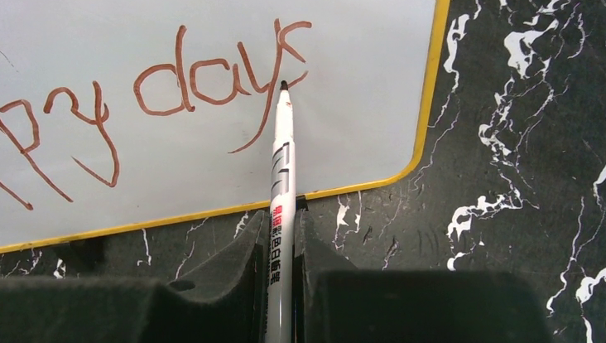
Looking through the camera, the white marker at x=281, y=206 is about 5.5 inches away.
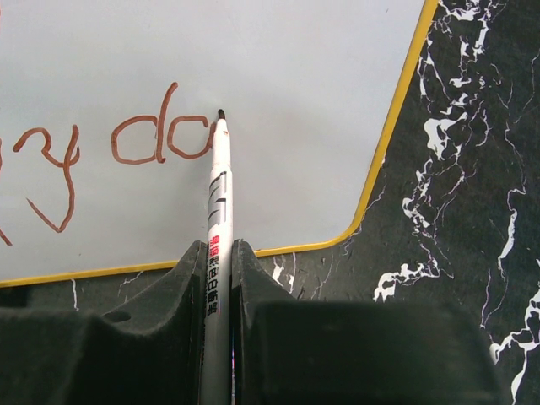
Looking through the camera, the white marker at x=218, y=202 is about 5.7 inches away.
